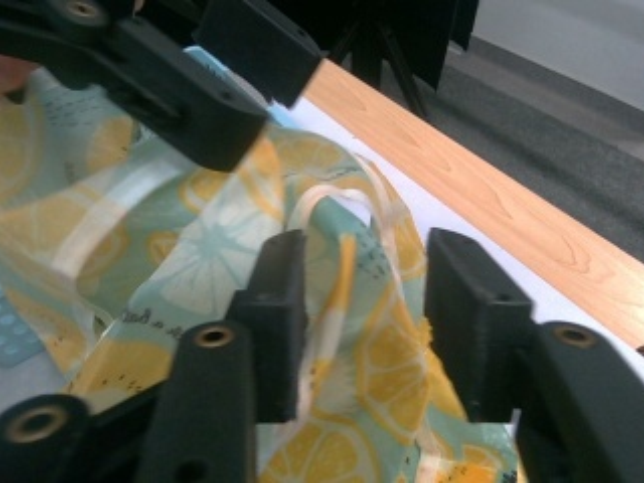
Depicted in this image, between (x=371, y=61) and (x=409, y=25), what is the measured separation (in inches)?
7.72

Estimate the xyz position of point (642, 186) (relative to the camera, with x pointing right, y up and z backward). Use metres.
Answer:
(0.967, 0.167, -1.295)

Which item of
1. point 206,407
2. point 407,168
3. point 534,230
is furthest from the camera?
point 407,168

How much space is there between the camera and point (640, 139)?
1412 mm

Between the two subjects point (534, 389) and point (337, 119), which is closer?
point (534, 389)

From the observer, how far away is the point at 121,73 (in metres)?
0.10

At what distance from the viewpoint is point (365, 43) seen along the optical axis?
59.03 inches

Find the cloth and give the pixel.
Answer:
(204,250)

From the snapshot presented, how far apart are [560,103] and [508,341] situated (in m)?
1.78

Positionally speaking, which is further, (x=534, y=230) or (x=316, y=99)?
(x=316, y=99)

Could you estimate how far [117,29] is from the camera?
4.01 inches

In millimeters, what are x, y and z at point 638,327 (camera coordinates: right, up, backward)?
(259, -70, -352)

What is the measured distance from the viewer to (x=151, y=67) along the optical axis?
9.1 cm

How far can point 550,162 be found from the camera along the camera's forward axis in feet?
4.51

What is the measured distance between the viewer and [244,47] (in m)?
0.15

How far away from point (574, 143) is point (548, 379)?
5.290 ft

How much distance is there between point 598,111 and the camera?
1502 millimetres

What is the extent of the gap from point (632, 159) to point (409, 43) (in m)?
0.81
